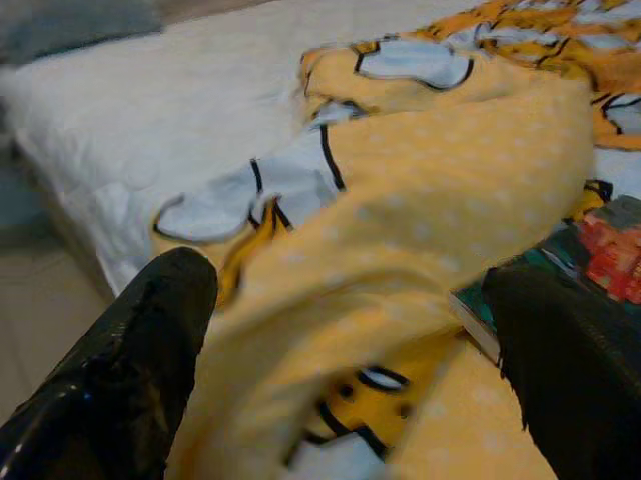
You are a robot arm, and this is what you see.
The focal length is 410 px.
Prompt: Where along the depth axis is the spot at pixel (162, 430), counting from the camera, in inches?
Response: Approximately 2.7 in.

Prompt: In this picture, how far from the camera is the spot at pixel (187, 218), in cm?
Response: Approximately 36.0 cm.

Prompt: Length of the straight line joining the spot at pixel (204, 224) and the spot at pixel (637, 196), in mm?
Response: Approximately 356 mm.

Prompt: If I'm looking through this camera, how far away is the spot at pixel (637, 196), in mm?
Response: Approximately 327 mm.

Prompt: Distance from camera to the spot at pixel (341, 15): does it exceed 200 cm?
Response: No.

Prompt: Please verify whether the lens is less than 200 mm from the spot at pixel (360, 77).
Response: No.

